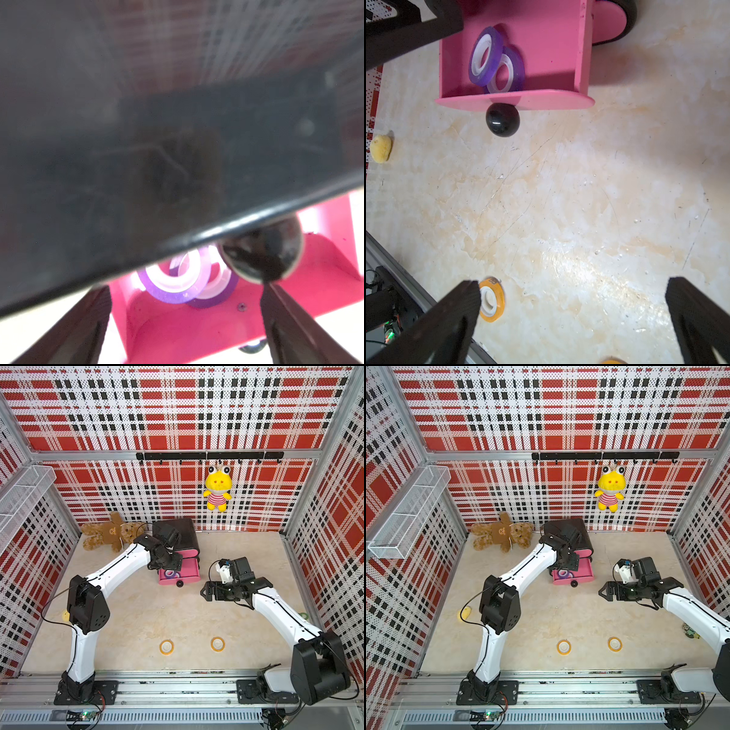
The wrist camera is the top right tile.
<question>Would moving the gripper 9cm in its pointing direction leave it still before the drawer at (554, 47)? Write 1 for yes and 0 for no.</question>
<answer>1</answer>
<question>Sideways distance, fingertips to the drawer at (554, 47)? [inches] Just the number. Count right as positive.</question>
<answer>-0.6</answer>
